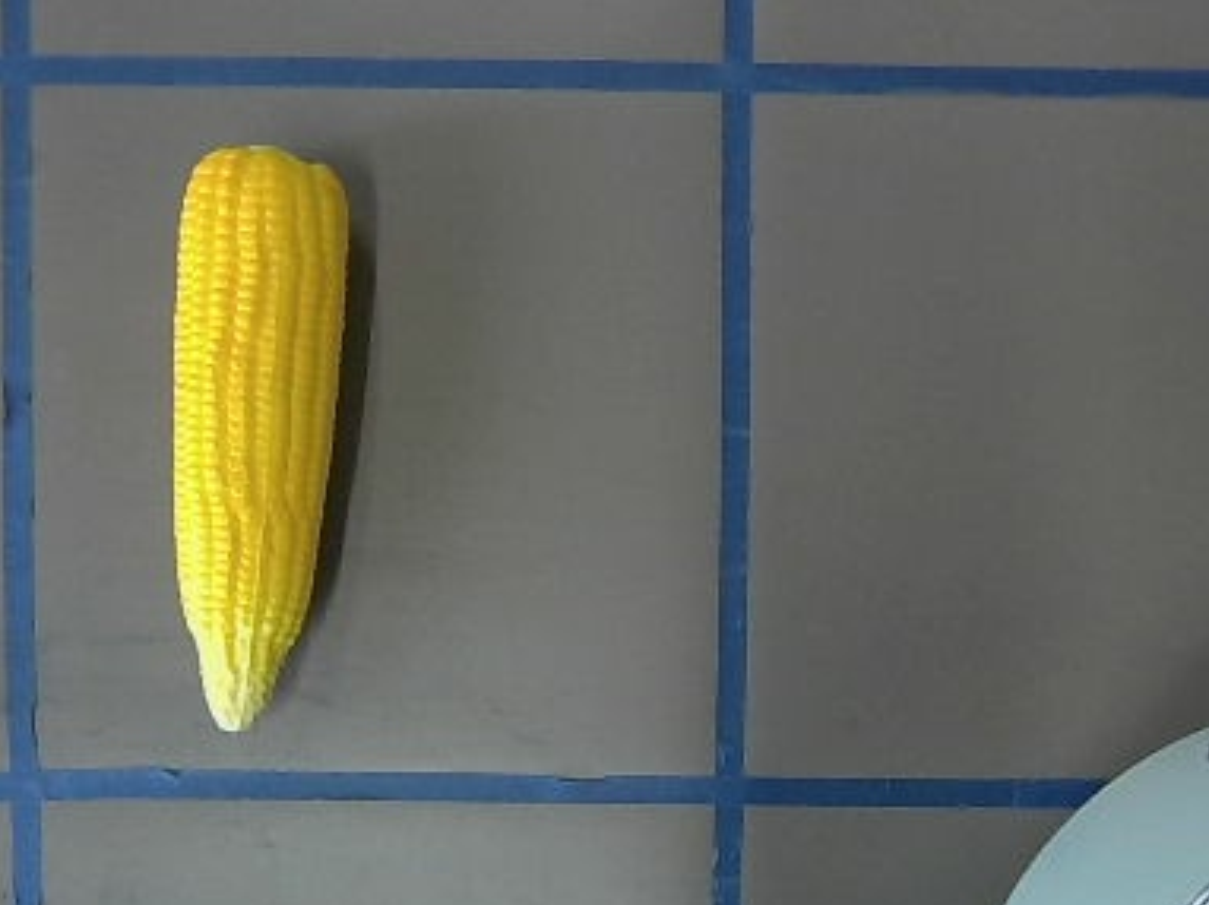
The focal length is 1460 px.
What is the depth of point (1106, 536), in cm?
49.6
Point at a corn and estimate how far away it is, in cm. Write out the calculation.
Position in the image: (264, 213)
Edge pixels: (237, 729), (267, 148)
Span in the image = sqrt((267 - 237)^2 + (729 - 148)^2) = 582 px
Actual span ≈ 18.3 cm
Distance from the camera = focal length * actual span / span in the image = 1460 * 18.3 / 582 = 45.9 cm
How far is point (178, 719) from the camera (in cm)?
50.1
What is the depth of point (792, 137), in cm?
48.8
